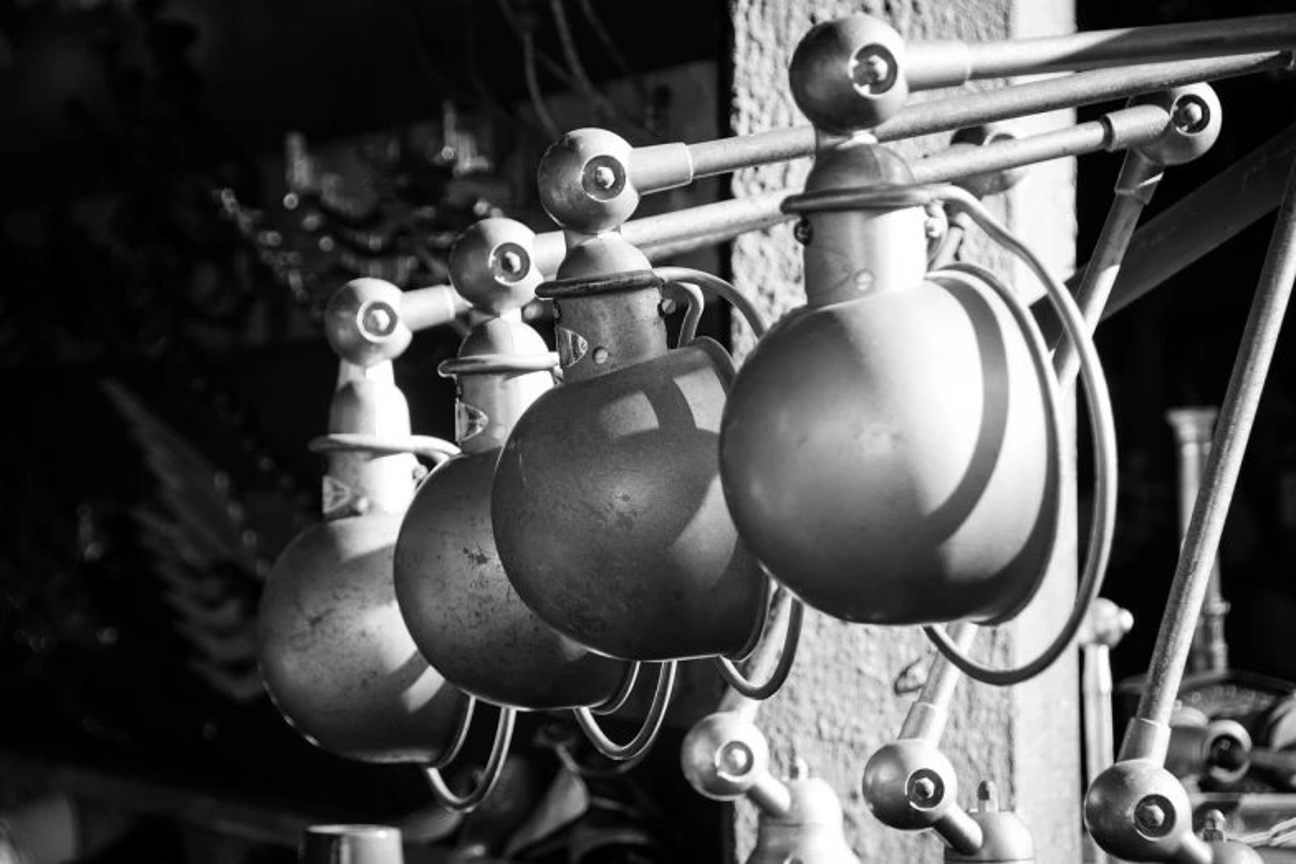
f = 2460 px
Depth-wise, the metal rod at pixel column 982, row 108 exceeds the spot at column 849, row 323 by 18.9cm.
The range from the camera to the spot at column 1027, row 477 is 100.5cm.
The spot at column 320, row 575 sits 140.8cm from the camera.
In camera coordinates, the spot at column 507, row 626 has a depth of 125.6cm.
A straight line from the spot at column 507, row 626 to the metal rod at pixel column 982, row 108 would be 35.3cm long.
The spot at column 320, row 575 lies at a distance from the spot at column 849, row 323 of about 50.9cm.
